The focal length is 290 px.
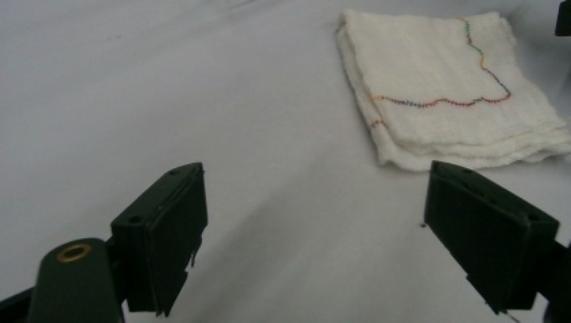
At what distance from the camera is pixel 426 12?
27.7 cm

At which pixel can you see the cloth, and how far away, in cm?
[451,94], 19.6 cm

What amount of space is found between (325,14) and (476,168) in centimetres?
17.1

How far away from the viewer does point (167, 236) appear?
71mm

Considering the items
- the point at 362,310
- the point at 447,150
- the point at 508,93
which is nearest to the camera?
the point at 362,310

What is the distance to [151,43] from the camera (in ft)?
0.66

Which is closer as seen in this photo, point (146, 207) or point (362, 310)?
point (146, 207)

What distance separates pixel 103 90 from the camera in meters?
0.17

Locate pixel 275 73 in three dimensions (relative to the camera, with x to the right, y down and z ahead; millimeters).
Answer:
(-7, -61, 203)

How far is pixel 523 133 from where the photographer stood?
0.623 feet

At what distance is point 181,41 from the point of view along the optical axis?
20.6 centimetres

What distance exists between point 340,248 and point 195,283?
0.07 meters

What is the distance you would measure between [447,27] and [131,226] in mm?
274

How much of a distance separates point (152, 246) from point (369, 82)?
0.538 ft

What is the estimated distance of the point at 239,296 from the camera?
12.7cm

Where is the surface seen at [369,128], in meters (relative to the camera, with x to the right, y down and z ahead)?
(0.052, -0.021, 0.181)

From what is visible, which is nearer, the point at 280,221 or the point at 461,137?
the point at 280,221

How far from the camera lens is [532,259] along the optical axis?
0.06 metres
